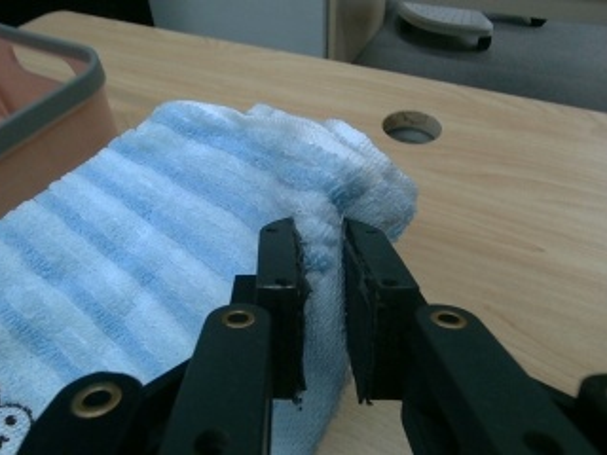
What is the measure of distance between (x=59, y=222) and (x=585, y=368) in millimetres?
248

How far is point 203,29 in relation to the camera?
5.010ft

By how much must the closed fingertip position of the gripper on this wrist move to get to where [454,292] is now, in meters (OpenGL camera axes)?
(0.084, -0.032, -0.132)

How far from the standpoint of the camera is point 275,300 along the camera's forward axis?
0.253 ft

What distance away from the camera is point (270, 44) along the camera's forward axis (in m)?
1.484

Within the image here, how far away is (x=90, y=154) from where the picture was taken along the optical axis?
0.930 feet

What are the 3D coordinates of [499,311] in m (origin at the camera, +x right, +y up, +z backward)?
(0.109, -0.047, -0.235)

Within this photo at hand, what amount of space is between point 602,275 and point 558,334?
55mm

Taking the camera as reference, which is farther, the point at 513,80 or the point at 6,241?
the point at 513,80

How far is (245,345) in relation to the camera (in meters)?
0.062

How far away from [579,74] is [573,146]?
1.487 metres

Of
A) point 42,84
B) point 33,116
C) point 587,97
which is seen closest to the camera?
point 33,116

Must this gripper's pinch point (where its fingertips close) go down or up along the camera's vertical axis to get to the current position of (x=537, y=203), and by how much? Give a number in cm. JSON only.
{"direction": "up", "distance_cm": 2.3}

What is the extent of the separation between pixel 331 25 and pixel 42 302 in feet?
4.727

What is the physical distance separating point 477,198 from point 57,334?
0.892 ft

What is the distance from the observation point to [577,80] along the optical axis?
4.877 feet

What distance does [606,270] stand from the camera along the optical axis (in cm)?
25.3

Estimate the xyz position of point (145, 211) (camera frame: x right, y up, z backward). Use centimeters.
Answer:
(-5.6, 0.6, -14.2)

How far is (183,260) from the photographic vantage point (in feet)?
0.403

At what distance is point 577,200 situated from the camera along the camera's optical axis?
0.961 ft

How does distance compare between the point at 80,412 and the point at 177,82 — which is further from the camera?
the point at 177,82

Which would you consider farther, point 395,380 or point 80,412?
point 395,380

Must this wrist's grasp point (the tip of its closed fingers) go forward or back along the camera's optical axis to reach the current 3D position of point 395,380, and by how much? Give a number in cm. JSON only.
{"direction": "back", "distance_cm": 3.5}

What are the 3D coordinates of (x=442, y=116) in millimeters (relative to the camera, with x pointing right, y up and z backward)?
(121, 97, -365)

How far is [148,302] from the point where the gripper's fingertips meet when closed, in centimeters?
4.8

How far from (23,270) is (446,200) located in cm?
25.7

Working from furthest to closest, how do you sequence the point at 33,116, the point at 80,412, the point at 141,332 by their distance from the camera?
1. the point at 33,116
2. the point at 141,332
3. the point at 80,412
